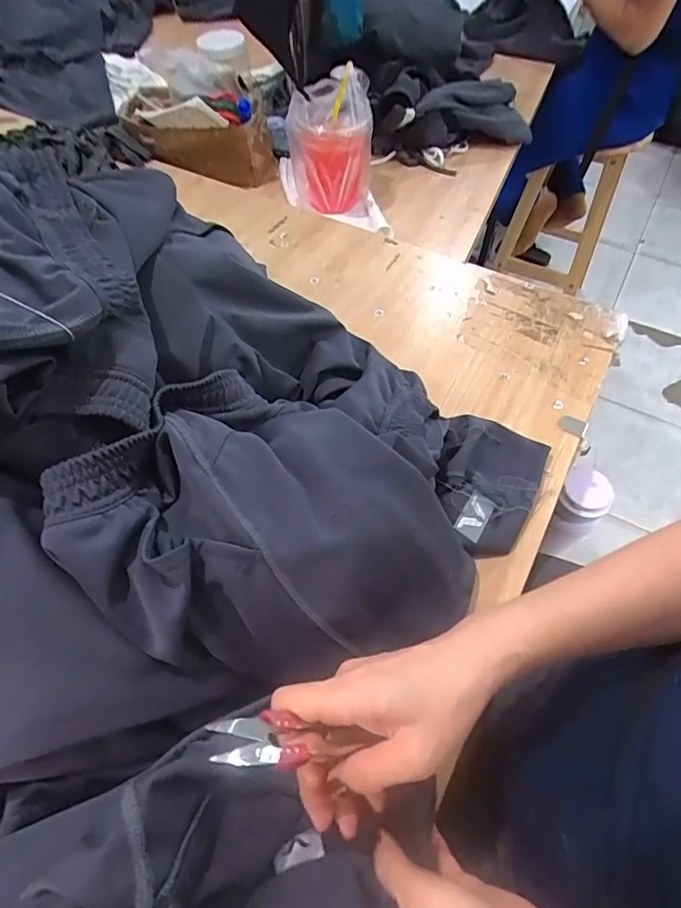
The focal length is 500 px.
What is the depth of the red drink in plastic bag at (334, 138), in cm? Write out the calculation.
Endpoints: (324, 78), (345, 214)
Physical size: about 21.7 cm
Size in the image = sqrt((345 - 324)^2 + (214 - 78)^2) = 138 px
Distance from the camera = focal length * physical size / size in the image = 500 * 21.7 / 138 = 78.6 cm
